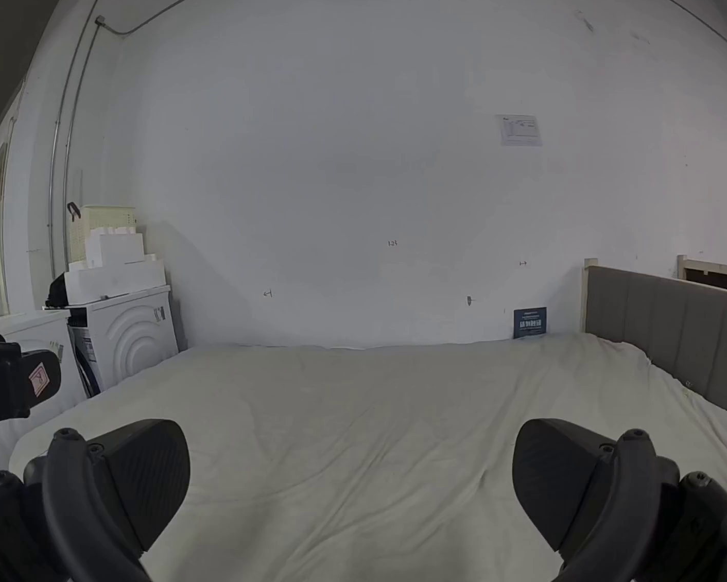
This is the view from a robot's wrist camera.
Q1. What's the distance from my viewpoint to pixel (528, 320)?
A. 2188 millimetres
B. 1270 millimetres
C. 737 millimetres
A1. B

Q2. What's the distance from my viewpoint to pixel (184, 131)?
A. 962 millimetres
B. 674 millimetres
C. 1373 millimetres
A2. C

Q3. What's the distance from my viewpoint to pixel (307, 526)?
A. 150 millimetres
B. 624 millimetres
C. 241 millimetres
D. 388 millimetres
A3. D

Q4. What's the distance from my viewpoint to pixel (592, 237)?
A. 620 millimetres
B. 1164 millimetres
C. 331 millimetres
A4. B

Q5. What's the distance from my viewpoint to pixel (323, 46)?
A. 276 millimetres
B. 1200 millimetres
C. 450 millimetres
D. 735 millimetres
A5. B

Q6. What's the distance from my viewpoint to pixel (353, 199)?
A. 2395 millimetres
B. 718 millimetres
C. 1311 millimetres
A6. C

